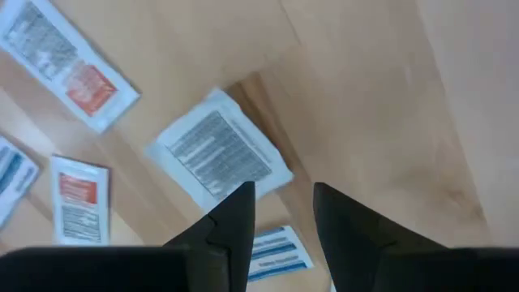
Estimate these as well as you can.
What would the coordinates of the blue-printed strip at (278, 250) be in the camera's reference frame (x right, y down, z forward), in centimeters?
(1.1, 5.7, 14.5)

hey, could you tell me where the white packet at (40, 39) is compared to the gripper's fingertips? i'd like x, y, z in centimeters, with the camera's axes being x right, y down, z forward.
(-10.4, -6.5, 0.2)

